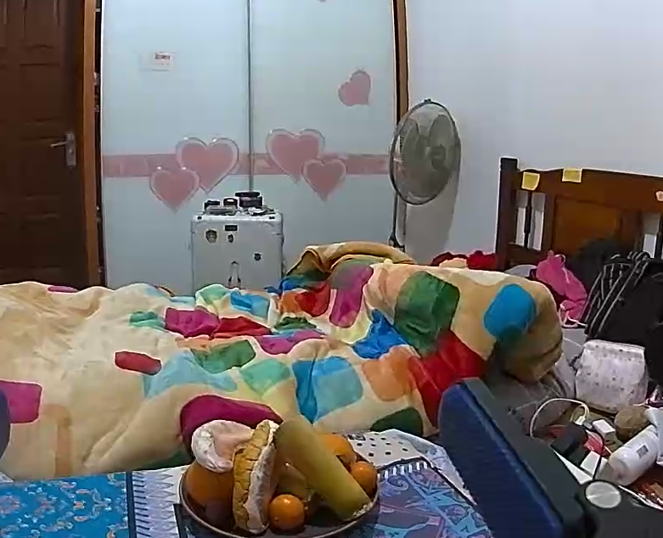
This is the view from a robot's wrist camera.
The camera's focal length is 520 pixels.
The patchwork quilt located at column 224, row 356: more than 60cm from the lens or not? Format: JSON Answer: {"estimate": true}
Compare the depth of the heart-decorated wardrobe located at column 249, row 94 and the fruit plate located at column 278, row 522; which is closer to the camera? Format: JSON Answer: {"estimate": "fruit plate"}
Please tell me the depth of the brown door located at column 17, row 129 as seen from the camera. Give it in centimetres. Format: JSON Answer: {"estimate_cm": 237.3}
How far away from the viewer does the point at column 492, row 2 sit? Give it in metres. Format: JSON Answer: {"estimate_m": 1.852}
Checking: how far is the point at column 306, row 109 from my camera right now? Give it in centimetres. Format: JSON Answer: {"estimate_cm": 238.1}
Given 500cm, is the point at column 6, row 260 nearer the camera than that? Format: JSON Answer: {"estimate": true}
